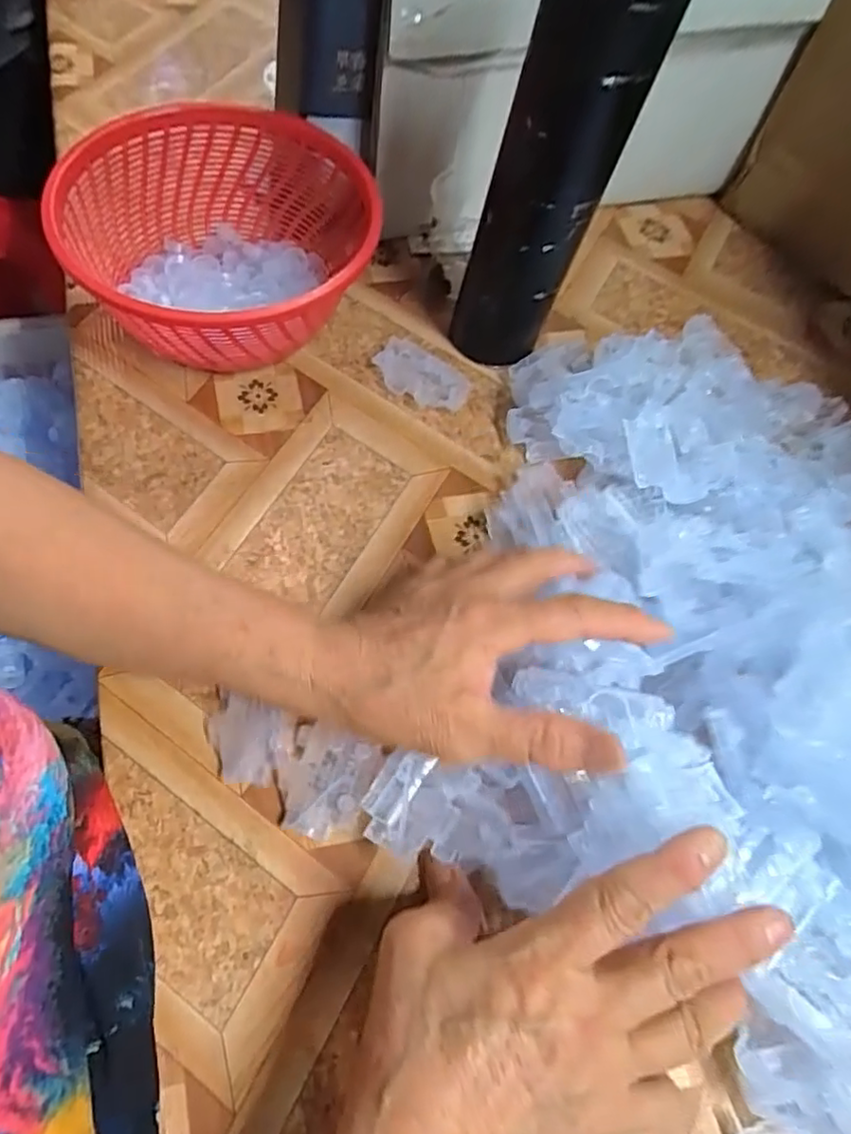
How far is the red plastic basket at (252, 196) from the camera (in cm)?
42.0
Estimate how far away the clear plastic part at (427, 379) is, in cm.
43.3
